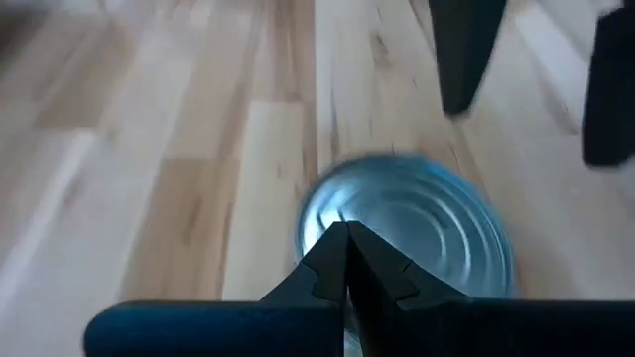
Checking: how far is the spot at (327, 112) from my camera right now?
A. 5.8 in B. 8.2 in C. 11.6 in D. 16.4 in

B.

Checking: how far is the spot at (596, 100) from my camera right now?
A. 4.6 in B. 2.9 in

A.

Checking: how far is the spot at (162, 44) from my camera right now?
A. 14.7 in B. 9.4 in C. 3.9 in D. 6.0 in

B.

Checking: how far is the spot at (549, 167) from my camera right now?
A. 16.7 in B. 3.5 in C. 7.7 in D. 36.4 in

C.

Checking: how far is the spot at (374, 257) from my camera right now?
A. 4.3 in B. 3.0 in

B.

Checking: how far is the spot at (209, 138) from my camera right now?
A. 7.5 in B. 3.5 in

A.

